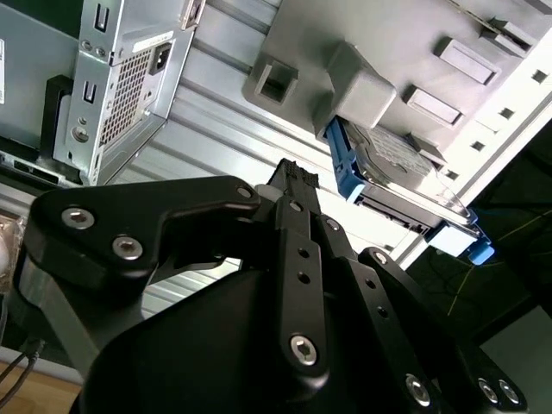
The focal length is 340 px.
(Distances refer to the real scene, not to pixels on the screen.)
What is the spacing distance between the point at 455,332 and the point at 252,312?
0.06m

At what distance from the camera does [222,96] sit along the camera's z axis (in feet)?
1.14

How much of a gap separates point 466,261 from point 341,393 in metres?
1.65

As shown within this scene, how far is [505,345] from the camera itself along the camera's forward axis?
65.00 inches

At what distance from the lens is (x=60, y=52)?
0.592ft

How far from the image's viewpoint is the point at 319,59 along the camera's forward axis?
0.32 meters

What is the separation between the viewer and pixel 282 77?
31.7cm

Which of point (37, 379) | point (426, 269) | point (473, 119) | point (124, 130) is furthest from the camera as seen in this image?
point (426, 269)

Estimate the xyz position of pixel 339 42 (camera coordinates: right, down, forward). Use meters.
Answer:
(0.059, -0.149, 0.310)

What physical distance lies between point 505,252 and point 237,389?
1.69 meters

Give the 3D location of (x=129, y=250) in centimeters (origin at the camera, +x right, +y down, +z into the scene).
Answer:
(-3.0, 0.9, 7.1)

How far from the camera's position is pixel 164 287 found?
1.643 ft

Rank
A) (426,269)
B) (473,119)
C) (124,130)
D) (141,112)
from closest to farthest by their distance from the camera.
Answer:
(124,130), (141,112), (473,119), (426,269)

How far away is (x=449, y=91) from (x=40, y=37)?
328 mm

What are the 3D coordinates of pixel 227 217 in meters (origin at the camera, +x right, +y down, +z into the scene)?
(-0.014, 0.004, 0.104)

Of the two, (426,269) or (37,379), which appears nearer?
(37,379)

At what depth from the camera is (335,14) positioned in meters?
0.30

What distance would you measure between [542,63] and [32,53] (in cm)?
40.7

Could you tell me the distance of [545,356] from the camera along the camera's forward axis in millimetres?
1476

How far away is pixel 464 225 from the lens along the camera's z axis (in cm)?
23.8

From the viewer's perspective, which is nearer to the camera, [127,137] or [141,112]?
[127,137]

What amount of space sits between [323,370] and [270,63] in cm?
29.9
